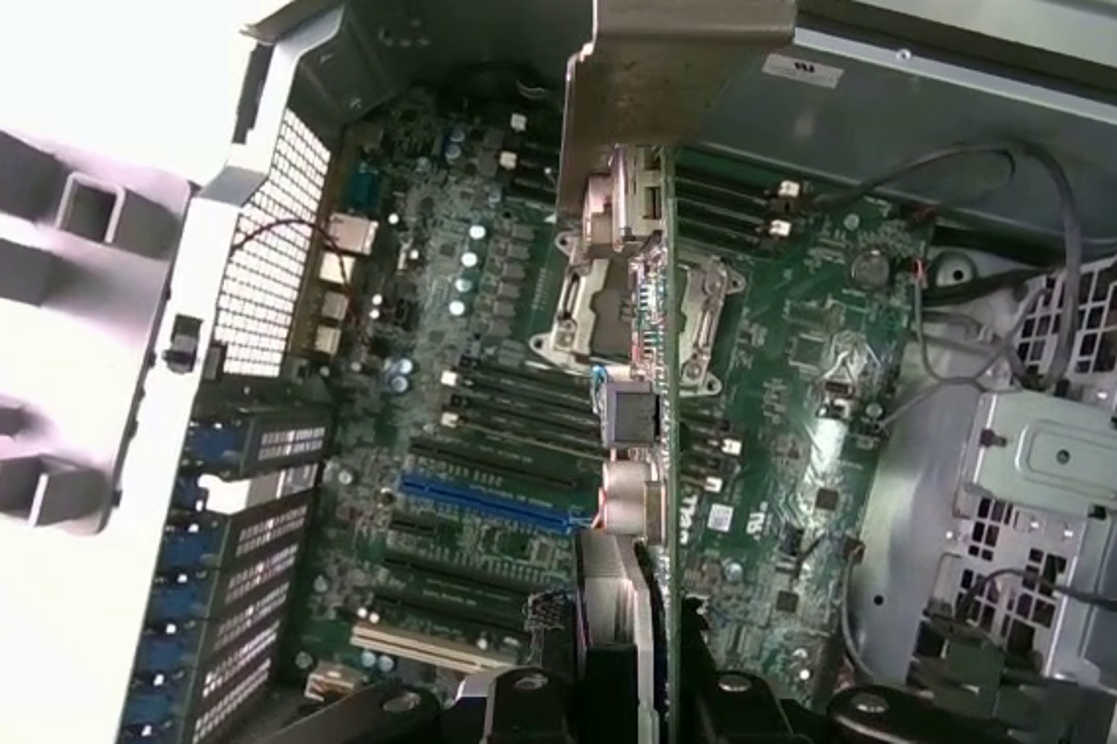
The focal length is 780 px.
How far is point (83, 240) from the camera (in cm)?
42.3
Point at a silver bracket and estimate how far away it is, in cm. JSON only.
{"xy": [678, 22], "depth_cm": 9.8}
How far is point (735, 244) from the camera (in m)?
0.407
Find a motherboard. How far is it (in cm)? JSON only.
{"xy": [464, 334], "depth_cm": 40.8}
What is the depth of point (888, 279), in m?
0.410
